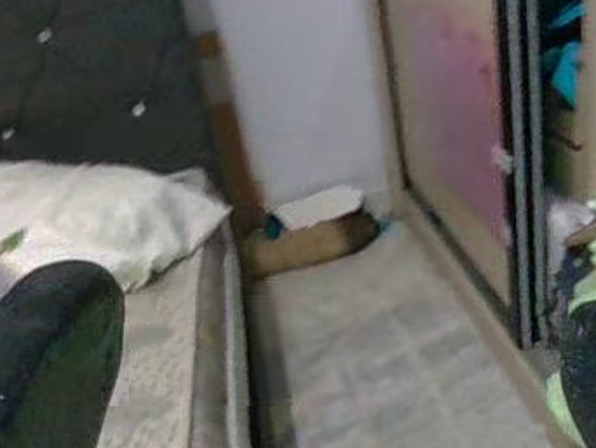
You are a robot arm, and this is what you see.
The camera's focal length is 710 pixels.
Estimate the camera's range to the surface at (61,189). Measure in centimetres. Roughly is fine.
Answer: 109 centimetres.
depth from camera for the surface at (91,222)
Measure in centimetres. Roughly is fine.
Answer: 100 centimetres.
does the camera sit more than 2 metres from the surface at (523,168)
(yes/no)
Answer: No.
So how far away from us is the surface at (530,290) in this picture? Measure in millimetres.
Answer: 1188 millimetres.
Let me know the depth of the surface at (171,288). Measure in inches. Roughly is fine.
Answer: 37 inches.
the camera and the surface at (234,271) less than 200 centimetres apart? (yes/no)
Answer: Yes.
